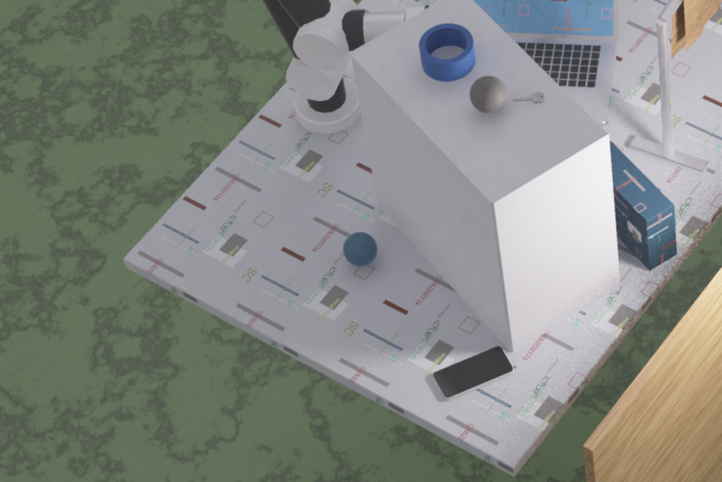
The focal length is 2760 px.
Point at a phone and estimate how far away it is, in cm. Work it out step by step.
Pixel: (473, 373)
Opposite edges: (438, 387), (507, 358)
Apparent size = sqrt((507 - 438)**2 + (387 - 358)**2) = 75 px
True size ~ 14.1 cm
Distance = focal length * true size / apparent size = 2760 * 14.1 / 75 = 518.9 cm
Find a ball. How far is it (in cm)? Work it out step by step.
Pixel: (488, 94)
Opposite edges: (469, 94), (506, 94)
Apparent size = 506 - 469 = 37 px
True size ~ 6.5 cm
Distance = focal length * true size / apparent size = 2760 * 6.5 / 37 = 484.9 cm
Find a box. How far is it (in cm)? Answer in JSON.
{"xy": [641, 213], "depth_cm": 510.6}
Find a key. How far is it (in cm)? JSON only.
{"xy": [533, 98], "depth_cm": 492.2}
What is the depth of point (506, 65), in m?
4.983
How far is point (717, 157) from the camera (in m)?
5.362
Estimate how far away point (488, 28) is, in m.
5.044
